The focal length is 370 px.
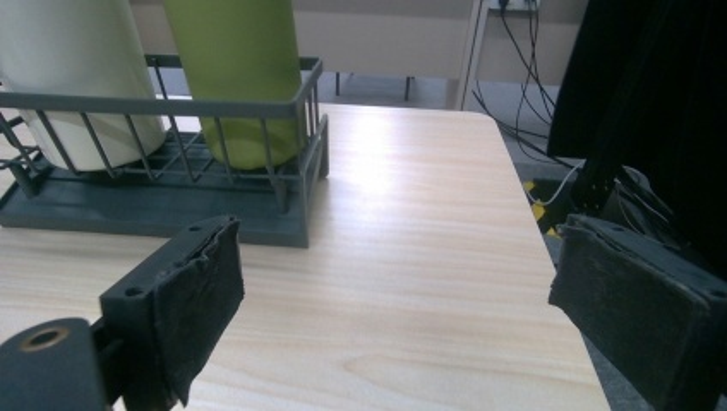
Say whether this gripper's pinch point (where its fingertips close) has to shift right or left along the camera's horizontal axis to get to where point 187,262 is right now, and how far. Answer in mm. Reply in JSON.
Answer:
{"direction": "left", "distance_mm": 43}

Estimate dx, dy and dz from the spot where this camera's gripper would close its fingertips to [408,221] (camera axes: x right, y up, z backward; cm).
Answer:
(2.6, -0.6, -17.2)

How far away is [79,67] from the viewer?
214 mm

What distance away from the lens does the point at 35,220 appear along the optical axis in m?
0.265

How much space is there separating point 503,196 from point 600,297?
245 mm

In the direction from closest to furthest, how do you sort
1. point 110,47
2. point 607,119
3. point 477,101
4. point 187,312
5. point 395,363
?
1. point 187,312
2. point 395,363
3. point 110,47
4. point 607,119
5. point 477,101

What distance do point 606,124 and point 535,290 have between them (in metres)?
1.227

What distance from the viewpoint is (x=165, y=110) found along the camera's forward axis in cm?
20.8

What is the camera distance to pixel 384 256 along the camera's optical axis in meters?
0.256

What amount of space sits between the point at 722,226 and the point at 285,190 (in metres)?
1.326

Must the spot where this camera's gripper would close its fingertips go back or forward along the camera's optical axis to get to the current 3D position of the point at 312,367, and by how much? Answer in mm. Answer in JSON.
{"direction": "forward", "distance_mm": 78}

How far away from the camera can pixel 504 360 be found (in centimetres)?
19.5

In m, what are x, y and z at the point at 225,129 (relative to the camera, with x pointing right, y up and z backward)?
(-0.083, 0.046, -0.226)

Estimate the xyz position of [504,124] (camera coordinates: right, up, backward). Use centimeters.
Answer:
(74.1, 42.4, -194.0)

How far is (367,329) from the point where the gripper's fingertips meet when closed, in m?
0.115

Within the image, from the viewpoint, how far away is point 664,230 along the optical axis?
3.981 ft

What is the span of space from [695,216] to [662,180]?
0.154m

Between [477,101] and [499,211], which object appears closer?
[499,211]

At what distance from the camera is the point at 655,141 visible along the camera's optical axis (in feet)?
3.900

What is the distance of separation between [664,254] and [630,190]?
1544mm

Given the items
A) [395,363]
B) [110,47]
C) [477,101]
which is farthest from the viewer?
[477,101]

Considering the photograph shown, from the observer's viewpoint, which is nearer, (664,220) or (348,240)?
(348,240)

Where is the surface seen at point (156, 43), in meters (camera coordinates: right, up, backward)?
(-0.848, 0.666, -1.523)

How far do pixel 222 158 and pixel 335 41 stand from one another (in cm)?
141.1

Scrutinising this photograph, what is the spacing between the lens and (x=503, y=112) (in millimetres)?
2065

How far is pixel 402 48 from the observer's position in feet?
4.902

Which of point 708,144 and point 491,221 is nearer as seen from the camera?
point 491,221
